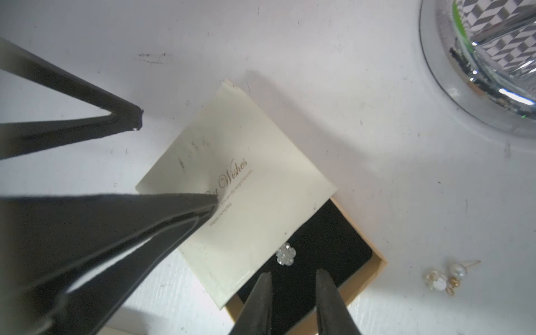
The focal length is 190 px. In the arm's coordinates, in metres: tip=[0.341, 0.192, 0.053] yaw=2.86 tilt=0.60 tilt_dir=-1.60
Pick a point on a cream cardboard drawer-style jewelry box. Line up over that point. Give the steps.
Cream cardboard drawer-style jewelry box: pixel (246, 162)
Spot straight below the gripper: (289, 258)
Gap right in the picture ≈ -0.024 m
Gap up in the picture ≈ 0.057 m
Picture right, in the arm's axes = (cos(yaw), sin(yaw)) = (cos(2.86), sin(2.86)) = (-0.961, 0.278)
Picture up, in the arm's axes = (-sin(yaw), cos(yaw)) = (-0.278, -0.961)
Move = gap right × picture right + gap up × picture up = -0.024 × (-0.961, 0.278) + 0.057 × (-0.278, -0.961) = (0.007, -0.061) m
New position = tip + move = (0.341, 0.192) + (0.007, -0.061) = (0.348, 0.131) m
Length of the move = √(0.007² + (-0.061)²) = 0.061 m
Lined up before the move (within 0.02 m)? 0.061 ≥ 0.02, so no
